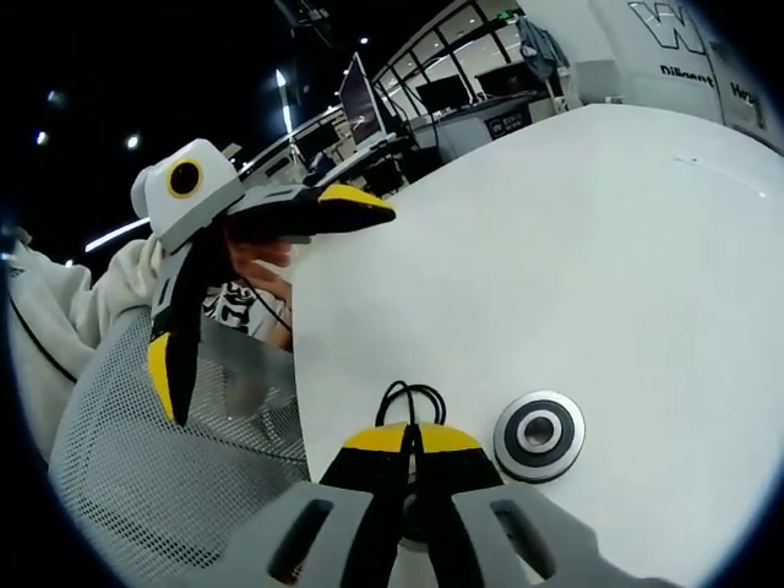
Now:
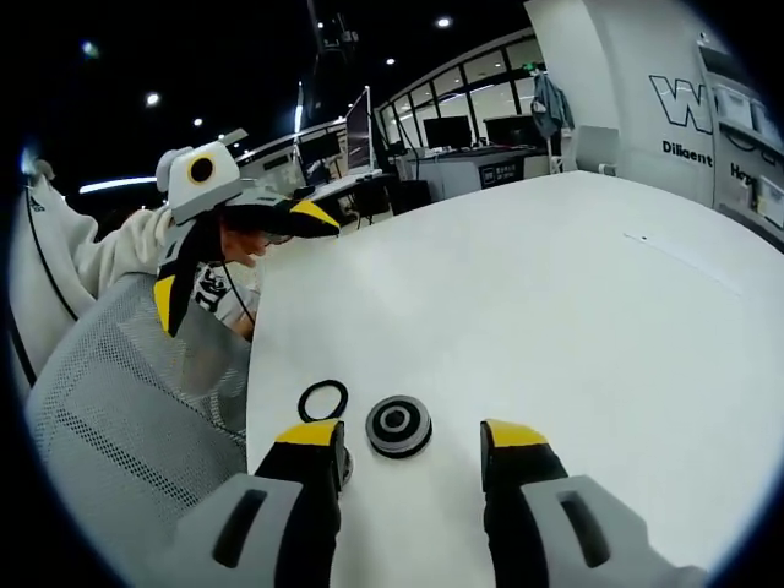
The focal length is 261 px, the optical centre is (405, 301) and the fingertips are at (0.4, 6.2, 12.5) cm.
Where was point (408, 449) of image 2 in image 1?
[558, 471]
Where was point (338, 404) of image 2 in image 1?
[436, 415]
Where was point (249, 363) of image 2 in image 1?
[294, 376]
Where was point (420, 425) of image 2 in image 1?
[575, 436]
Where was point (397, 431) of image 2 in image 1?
[545, 450]
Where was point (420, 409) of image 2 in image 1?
[572, 411]
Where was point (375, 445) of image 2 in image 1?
[510, 470]
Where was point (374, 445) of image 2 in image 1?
[507, 470]
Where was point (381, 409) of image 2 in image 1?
[515, 418]
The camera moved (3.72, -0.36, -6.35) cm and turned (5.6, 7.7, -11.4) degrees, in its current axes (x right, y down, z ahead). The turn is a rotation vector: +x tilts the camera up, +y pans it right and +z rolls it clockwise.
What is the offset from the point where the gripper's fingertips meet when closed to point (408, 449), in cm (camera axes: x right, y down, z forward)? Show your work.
Same point in image 1: (558, 471)
Lens distortion: too large to triangulate
Estimated depth ~ 13.8 cm
Right of the camera ~ 0.2 cm
Down from the camera ~ 8.8 cm
Offset = (right, down, depth) - fingertips = (0.2, 8.8, 13.8) - (0.4, 6.2, 12.5) = (-0.2, 2.6, 1.3) cm
Is that point where the fingertips would close? no
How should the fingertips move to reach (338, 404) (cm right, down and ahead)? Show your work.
Same point in image 1: (436, 415)
Lens distortion: small
Without the rotation = (436, 415) rotated by (-5.6, -7.7, 11.4) degrees = (375, 447)
Disparity in y = 447 - 404 = 43 px
Pixels from centre = 447 - 301 = 146 px
Depth = (focal length * move down - pixels from centre * move ahead) / disparity = (261 * (-0.36) - 146 * (-6.35)) / 43 = (-93.96 - (-927.1)) / 43 = 833.14 / 43 = 19.4 cm
Right of the camera ~ -5.4 cm
Down from the camera ~ 8.3 cm
Offset = (right, down, depth) - fingertips = (-5.4, 8.3, 19.4) - (0.4, 6.2, 12.5) = (-5.8, 2.1, 6.9) cm
Is that point where the fingertips would close? no
